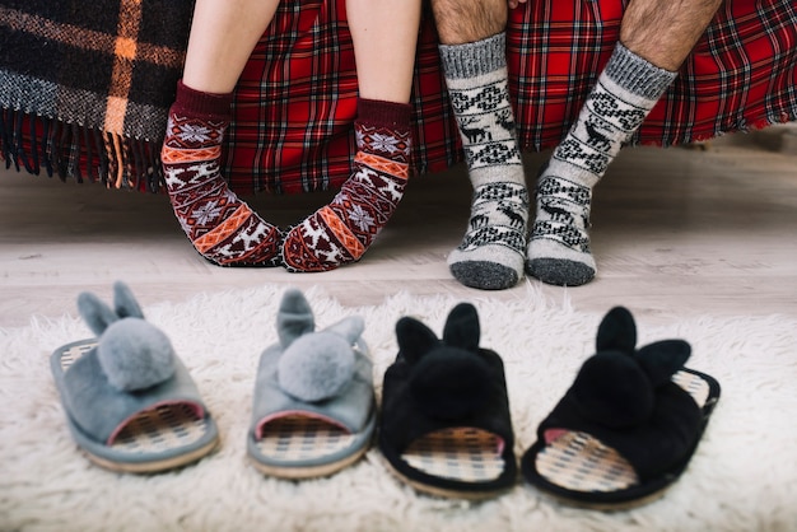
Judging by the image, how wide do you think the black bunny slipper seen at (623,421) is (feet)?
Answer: Close to 0.4 ft.
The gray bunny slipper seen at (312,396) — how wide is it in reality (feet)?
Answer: 0.3 ft or so.
